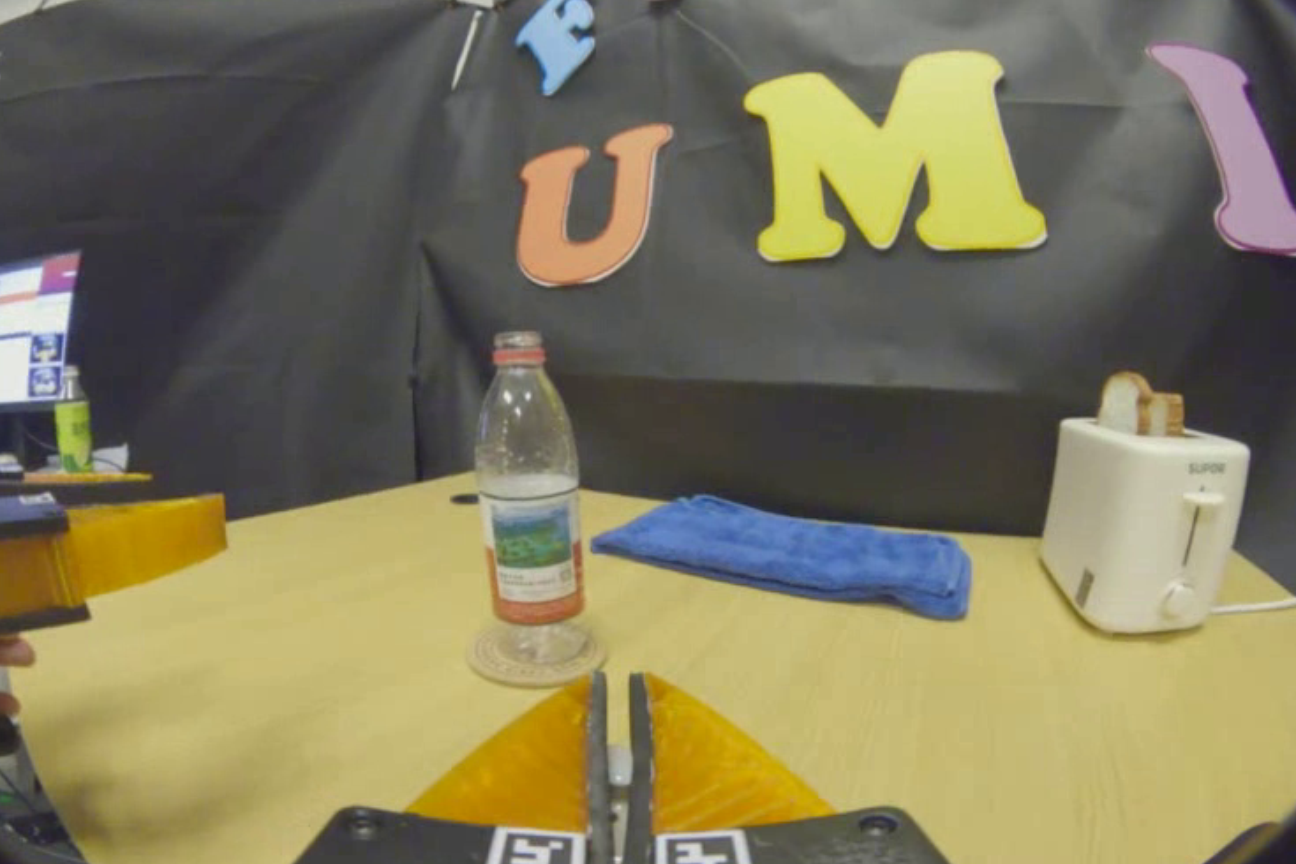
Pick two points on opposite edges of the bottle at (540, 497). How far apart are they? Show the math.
Actual span ≈ 5.7 cm
Edges: (480, 501), (577, 496)
Apparent span = √((577 − 480)² + (501 − 496)²) = 97 px
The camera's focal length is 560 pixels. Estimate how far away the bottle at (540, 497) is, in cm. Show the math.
Distance = focal length × actual span / apparent span = 560 × 5.7 / 97 = 32.9 cm
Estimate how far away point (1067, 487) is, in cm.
38.0
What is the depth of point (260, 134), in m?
0.838
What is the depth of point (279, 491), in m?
0.918
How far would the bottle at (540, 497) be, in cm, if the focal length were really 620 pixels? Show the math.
Distance = focal length × actual span / apparent span = 620 × 5.7 / 97 = 36.4 cm
